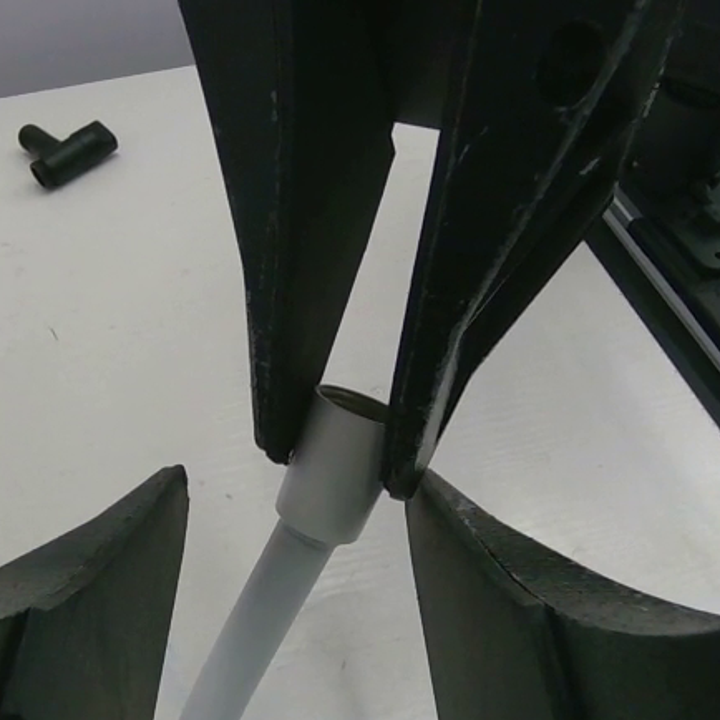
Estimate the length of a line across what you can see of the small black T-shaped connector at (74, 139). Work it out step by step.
Physical span ≈ 5.4 cm
Endpoints: (38, 158), (103, 125)
Span in pixels = √((103 - 38)² + (158 - 125)²) = 73 px
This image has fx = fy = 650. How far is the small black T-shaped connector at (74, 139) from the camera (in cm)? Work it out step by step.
Distance = focal length · physical span / span in pixels = 650 · 5.4 / 73 = 48.1 cm
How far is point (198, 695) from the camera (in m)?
0.153
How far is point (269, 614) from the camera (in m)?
0.144
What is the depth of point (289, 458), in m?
0.140
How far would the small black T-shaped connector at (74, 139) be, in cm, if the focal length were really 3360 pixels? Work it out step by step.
Distance = focal length · physical span / span in pixels = 3360 · 5.4 / 73 = 248.5 cm
